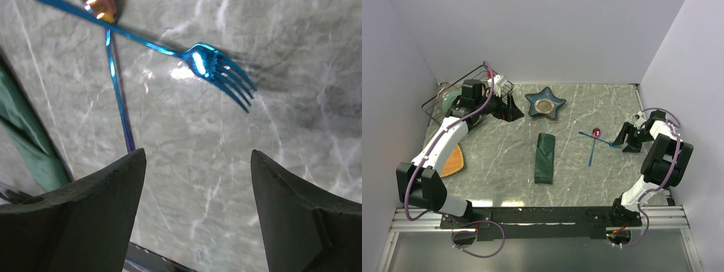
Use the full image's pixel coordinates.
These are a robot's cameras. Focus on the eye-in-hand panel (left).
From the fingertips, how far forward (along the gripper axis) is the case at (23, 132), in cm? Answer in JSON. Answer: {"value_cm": 13.7}
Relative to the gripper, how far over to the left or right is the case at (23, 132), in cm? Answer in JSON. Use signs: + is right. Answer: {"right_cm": -25.4}
